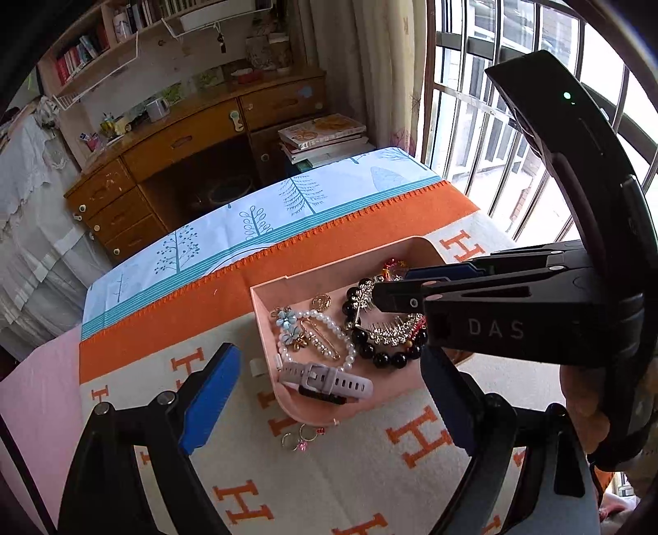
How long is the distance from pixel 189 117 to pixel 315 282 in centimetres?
85.5

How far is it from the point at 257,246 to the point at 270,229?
0.033 meters

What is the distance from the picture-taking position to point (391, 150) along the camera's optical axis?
42.1cm

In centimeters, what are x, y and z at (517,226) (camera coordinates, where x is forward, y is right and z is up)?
(57.5, 55.7, 15.3)

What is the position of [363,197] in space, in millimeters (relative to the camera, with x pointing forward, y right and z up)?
(346, 52, 117)

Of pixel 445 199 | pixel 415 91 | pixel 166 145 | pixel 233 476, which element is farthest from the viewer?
pixel 166 145

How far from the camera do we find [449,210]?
31.5cm

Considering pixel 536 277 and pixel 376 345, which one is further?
pixel 376 345

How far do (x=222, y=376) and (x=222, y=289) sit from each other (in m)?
0.207

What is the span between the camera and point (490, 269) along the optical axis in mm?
132

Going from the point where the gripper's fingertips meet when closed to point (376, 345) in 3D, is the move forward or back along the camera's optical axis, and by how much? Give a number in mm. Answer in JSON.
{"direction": "forward", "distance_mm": 85}

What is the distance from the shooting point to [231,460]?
0.177 meters

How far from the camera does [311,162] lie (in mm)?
722

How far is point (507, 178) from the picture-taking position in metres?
0.543

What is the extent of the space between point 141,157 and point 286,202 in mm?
788

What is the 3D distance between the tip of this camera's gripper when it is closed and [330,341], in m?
0.105

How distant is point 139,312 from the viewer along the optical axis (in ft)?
0.907

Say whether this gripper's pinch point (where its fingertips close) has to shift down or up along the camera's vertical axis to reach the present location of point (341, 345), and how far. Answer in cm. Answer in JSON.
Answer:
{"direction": "down", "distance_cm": 2.6}

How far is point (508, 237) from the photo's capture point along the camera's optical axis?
280 mm

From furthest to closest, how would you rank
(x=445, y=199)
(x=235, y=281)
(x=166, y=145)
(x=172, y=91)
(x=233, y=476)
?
1. (x=172, y=91)
2. (x=166, y=145)
3. (x=445, y=199)
4. (x=235, y=281)
5. (x=233, y=476)

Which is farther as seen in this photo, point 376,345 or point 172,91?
point 172,91

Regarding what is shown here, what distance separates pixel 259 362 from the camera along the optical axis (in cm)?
19.9

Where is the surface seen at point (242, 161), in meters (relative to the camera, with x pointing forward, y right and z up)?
(1.145, -0.433, 0.602)

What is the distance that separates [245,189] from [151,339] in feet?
3.340

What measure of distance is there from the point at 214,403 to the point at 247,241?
265 millimetres

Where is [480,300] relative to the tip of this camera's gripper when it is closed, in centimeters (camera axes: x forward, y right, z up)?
(-6.3, 4.8, 2.8)

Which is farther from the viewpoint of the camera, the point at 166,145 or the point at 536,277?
the point at 166,145
